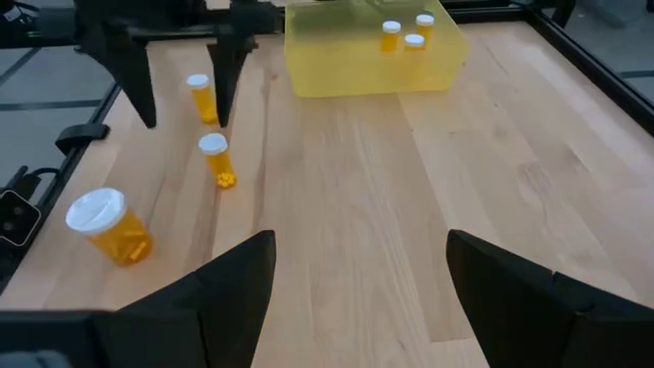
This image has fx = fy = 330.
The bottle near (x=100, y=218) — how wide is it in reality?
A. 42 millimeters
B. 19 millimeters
A
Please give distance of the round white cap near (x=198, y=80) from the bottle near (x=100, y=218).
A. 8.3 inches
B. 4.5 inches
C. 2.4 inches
A
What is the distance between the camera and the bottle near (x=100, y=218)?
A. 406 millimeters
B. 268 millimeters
B
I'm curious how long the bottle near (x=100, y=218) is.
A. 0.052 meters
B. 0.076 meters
B
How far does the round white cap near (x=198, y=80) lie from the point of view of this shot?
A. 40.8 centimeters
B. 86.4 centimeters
A
